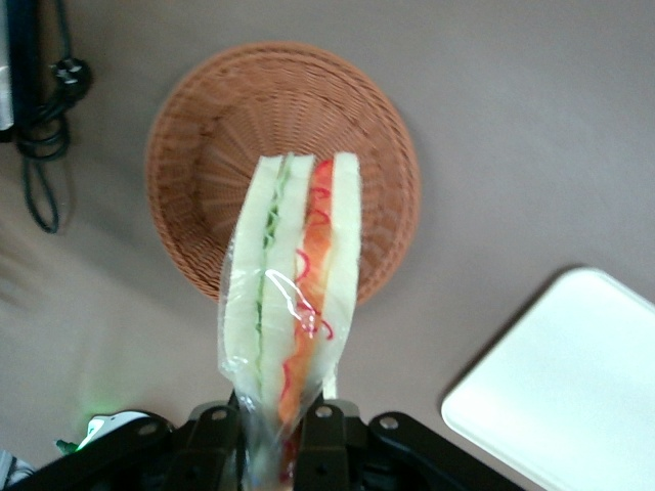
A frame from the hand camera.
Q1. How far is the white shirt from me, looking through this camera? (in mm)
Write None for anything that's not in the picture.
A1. None

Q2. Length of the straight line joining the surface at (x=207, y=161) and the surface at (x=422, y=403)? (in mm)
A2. 408

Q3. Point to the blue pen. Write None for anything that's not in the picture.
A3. None

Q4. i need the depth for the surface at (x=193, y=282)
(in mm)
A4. 456

